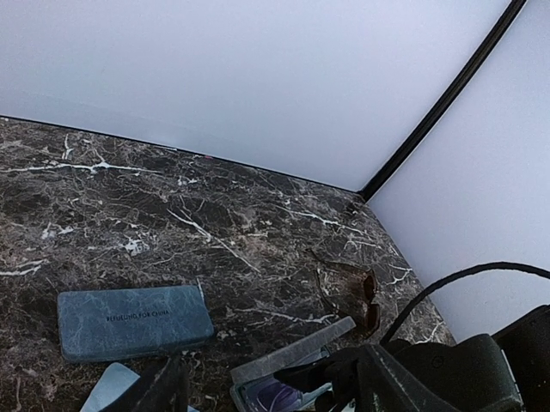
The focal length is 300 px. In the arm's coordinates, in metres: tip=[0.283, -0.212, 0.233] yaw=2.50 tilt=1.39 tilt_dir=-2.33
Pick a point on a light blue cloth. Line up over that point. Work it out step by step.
Light blue cloth: at (117, 378)
Where the gripper would land: below the picture
Offset right in the picture ≈ -0.043 m
Offset up in the picture ≈ 0.044 m
Picture right, in the arm's axes = (cos(yaw), sin(yaw)) = (cos(2.50), sin(2.50)) = (-0.801, 0.598)
Picture up, in the arm's axes = (-sin(yaw), cos(yaw)) = (-0.598, -0.801)
Move = offset right · picture right + offset up · picture up = -0.043 · (-0.801, 0.598) + 0.044 · (-0.598, -0.801) = (0.008, -0.061) m
Target = tip + move = (0.283, -0.212) + (0.008, -0.061) = (0.291, -0.273) m
Length of the move = √(0.008² + (-0.061)²) = 0.062 m
Already lined up (within 0.02 m)? 0.062 ≥ 0.02, so no
